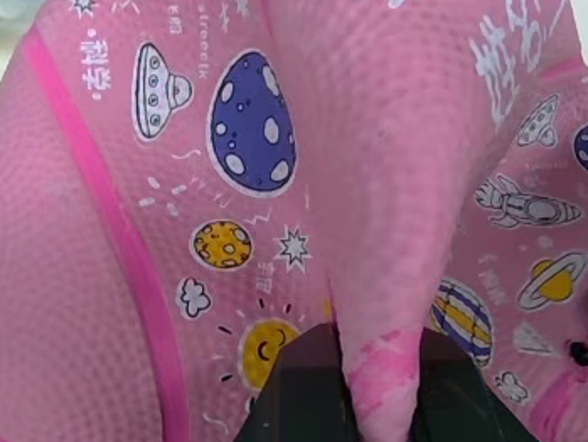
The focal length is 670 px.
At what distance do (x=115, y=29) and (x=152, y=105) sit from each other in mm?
15

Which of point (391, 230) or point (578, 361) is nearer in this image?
point (391, 230)

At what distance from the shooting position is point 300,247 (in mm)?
115

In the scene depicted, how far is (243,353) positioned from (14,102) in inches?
2.46

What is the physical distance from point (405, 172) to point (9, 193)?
3.01 inches

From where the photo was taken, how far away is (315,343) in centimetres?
7.7

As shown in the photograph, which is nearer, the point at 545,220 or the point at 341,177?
the point at 341,177

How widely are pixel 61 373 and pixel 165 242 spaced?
29mm

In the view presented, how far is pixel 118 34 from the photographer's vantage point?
0.12 meters

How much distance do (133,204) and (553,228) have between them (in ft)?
0.28

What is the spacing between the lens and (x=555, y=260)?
13.4 cm

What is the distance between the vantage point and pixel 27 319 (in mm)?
110

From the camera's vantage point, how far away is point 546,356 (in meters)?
0.13

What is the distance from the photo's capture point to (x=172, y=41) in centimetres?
12.5

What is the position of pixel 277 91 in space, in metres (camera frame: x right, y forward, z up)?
(-0.003, 0.122, 0.023)

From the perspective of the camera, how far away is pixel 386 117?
0.247 ft

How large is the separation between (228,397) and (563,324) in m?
0.07

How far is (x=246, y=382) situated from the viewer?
0.11 metres

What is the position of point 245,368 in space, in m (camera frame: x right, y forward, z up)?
(-0.008, 0.109, -0.024)

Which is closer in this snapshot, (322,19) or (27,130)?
(322,19)

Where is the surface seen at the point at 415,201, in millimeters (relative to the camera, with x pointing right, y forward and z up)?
(13, 71, 2)
